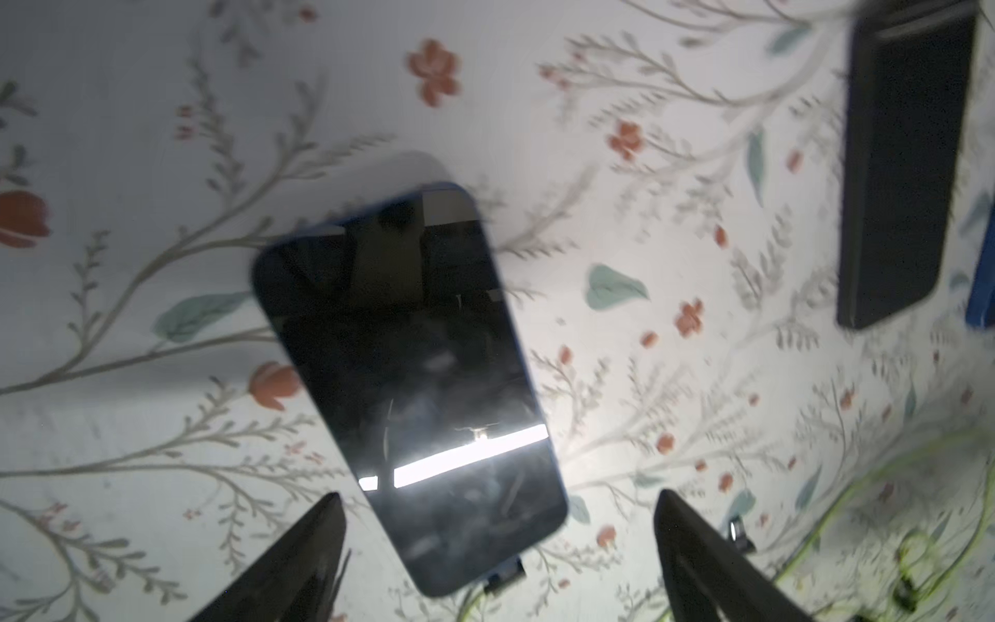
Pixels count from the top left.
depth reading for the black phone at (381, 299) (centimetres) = 12.0
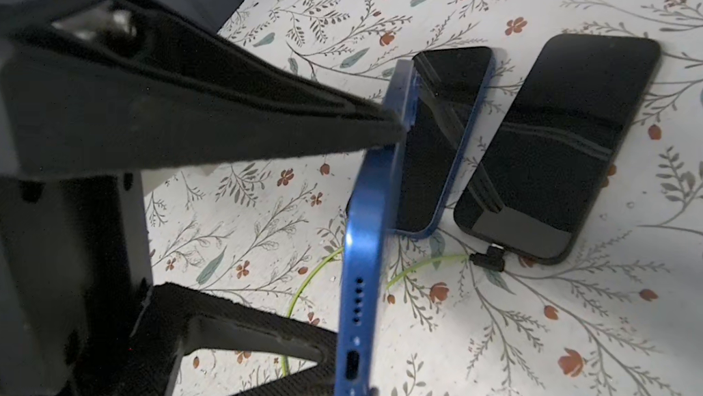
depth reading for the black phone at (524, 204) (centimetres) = 26.4
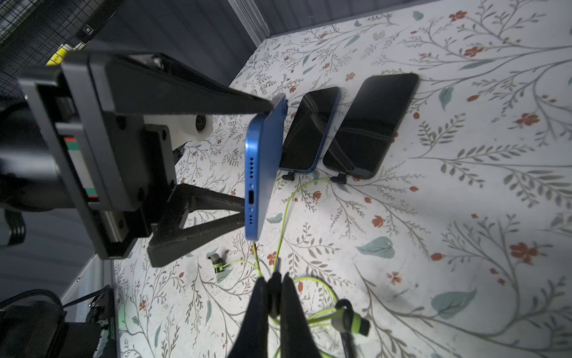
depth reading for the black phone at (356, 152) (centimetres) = 25.1
